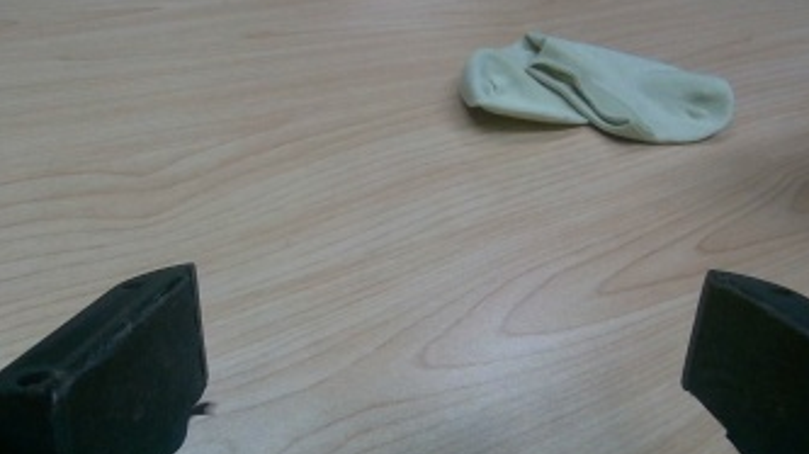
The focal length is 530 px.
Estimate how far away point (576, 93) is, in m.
0.251
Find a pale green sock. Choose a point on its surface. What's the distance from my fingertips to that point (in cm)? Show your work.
Where the fingertips would meet: at (441, 307), depth ≈ 11.4 cm
Pale green sock: at (555, 81), depth ≈ 25.4 cm
Ahead = object depth − fingertip depth = 25.4 − 11.4 = 14.0 cm
Right of the fingertips ≈ 6.7 cm
Down from the fingertips ≈ -10.0 cm
Straight-line distance = √(ahead² + right² + down²) = √(14.0² + 6.7² + (-10.0)²) = 18.5 cm
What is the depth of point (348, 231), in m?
0.184
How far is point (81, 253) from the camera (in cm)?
16.8
